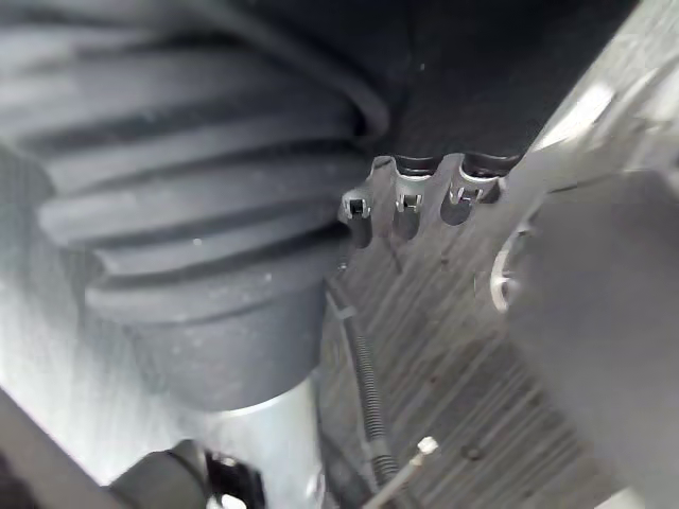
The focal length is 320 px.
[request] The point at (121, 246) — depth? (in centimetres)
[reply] ~5.7 cm
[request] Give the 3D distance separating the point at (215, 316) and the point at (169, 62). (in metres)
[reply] ~0.047 m
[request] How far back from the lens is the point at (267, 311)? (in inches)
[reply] ~2.7 in
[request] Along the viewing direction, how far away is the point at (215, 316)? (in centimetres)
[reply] ~7.1 cm
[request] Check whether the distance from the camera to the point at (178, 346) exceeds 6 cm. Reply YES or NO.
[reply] YES
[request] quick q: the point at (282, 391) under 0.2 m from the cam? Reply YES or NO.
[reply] YES
